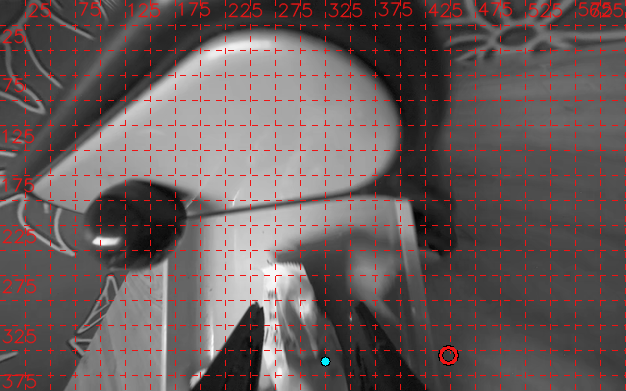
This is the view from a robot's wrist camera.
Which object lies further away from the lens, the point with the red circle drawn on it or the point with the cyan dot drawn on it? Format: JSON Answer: {"answer": "point with the red circle drawn on it"}
